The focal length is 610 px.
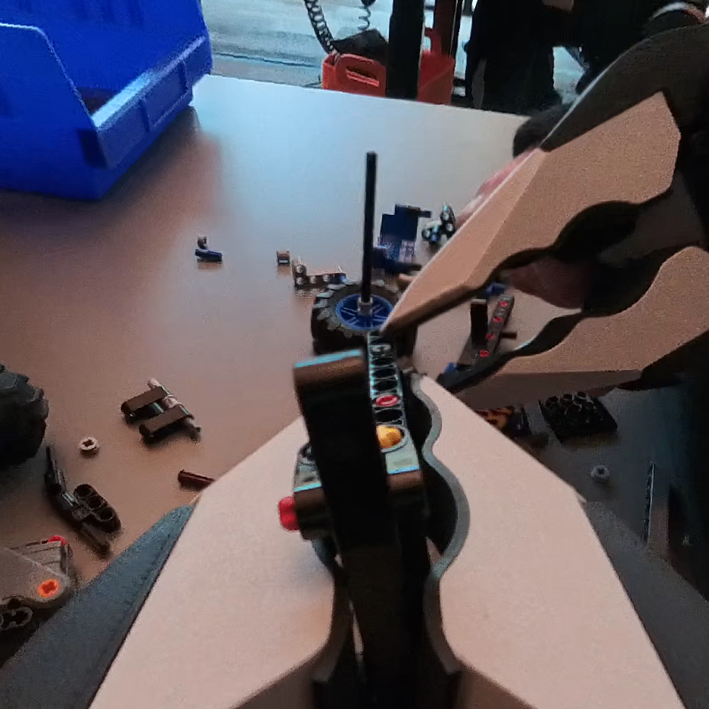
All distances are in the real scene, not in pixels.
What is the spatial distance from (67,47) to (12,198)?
0.20 m

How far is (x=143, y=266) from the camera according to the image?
385 millimetres

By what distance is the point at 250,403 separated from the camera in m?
0.30

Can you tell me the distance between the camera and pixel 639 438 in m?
0.29

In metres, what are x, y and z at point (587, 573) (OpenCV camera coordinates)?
(0.032, 0.030, 0.077)

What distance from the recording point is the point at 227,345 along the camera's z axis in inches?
13.11

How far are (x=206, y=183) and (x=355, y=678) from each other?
436mm

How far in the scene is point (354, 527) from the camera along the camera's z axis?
0.07 m

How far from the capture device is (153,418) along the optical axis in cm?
27.8

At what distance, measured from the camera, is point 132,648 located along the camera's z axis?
6.9 centimetres

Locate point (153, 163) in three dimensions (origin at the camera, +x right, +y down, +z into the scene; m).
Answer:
(-0.146, -0.133, 0.489)

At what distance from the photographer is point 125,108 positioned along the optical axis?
432 millimetres

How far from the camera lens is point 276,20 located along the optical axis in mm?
3321

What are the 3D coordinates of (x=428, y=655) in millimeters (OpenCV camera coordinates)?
(9, 37, 69)
